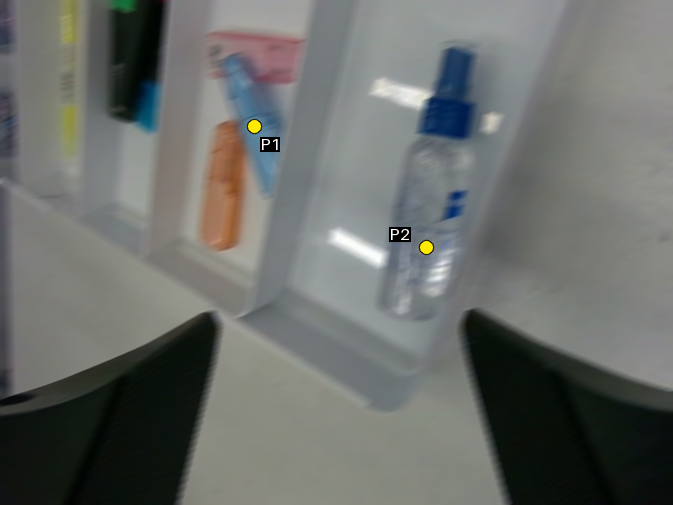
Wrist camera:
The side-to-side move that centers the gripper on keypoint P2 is 4.1 cm to the right.
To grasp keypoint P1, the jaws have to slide left.
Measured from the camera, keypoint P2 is 20.2 cm away.
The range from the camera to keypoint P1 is 24.1 cm.
